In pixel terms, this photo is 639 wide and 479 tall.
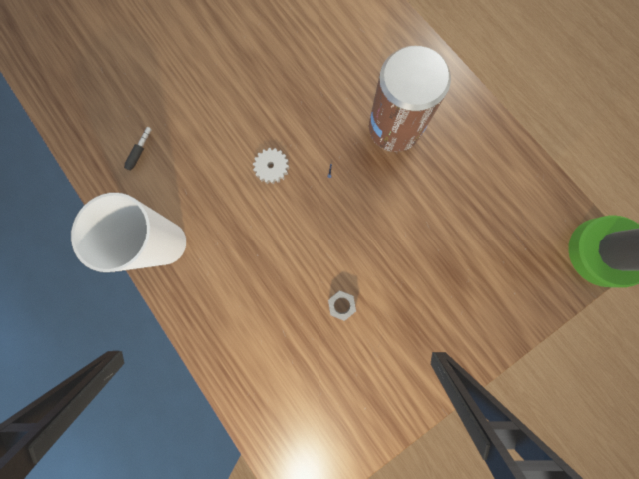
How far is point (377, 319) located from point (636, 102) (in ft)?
5.190

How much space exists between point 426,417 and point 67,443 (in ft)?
1.785

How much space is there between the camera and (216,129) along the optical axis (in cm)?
43.5

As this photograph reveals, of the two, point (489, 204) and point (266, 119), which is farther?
point (266, 119)

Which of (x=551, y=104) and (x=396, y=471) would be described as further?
(x=551, y=104)

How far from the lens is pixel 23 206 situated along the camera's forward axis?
711 millimetres

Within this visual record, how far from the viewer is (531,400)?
1079 millimetres

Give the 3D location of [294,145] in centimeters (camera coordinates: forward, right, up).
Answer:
(42.6, -3.6, 13.3)

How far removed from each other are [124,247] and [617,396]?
1.571 meters

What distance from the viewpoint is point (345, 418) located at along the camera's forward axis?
37.6 centimetres

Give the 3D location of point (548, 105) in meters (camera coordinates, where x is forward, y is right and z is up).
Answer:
(1.218, 0.927, 0.543)

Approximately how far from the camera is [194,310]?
0.402 meters

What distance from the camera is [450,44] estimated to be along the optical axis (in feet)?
4.180

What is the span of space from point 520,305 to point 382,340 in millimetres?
180

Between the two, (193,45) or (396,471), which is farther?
(396,471)

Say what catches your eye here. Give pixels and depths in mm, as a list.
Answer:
- nut [348, 311]: 376 mm
- cup [123, 235]: 378 mm
- plug [136, 151]: 424 mm
- can [407, 96]: 311 mm
- gear [274, 171]: 414 mm

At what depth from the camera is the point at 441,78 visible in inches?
12.25

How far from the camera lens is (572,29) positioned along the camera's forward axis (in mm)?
1256
